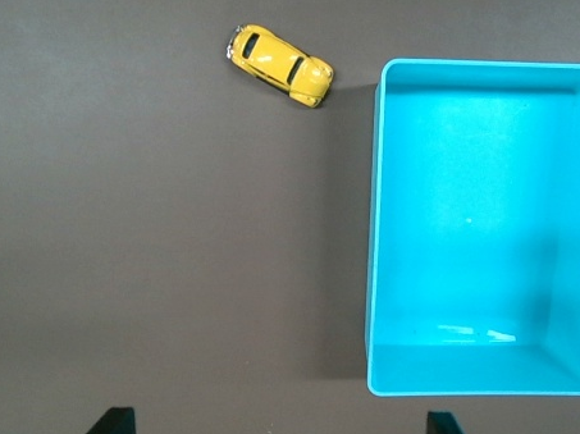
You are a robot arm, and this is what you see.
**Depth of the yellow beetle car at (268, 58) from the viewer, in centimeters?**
49.1 centimeters

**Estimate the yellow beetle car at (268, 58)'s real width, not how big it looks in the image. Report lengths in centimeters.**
4.2 centimeters

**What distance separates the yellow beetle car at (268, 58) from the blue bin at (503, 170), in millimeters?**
284 millimeters

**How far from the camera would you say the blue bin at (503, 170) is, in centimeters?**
55.4 centimeters

